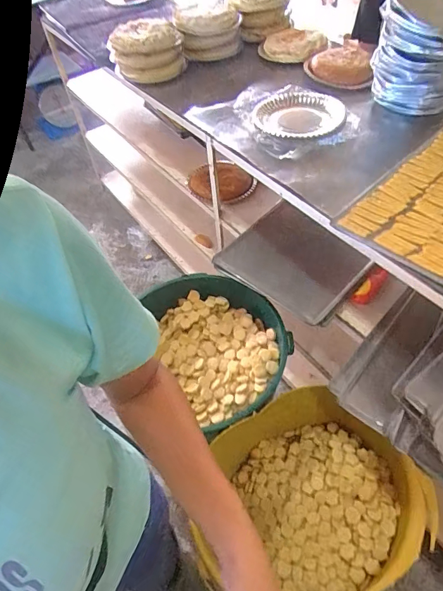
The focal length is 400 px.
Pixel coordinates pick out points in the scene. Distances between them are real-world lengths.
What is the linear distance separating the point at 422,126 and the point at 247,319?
2.101 ft

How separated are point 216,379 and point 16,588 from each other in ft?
2.591

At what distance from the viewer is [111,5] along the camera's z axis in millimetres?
1673

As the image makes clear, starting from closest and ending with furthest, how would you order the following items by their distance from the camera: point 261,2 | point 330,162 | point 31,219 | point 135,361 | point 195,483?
point 31,219
point 135,361
point 195,483
point 330,162
point 261,2

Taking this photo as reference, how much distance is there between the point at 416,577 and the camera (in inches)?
42.52

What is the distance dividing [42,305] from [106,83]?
1758mm

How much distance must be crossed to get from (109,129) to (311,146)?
125.2cm

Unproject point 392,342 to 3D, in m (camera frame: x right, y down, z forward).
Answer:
(0.373, 0.101, 0.869)

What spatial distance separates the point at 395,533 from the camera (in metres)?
0.845

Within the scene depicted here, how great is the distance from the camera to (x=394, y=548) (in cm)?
82.0

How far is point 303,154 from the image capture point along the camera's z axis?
91.4 centimetres

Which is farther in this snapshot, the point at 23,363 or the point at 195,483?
the point at 195,483

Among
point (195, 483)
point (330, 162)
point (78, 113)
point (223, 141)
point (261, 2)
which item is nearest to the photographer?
point (195, 483)

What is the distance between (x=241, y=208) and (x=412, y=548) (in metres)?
0.972

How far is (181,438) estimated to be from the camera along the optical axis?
40.7 cm

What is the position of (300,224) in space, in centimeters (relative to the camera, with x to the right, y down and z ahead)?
(22.1, -19.8, 110.9)

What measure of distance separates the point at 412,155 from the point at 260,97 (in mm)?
427

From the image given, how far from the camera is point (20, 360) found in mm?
219

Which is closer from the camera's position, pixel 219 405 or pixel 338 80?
pixel 219 405

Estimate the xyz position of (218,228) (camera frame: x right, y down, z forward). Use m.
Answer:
(-0.009, -0.206, 1.232)

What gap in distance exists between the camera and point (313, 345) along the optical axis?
1187mm

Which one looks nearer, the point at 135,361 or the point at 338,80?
the point at 135,361

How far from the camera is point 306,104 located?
3.373 feet
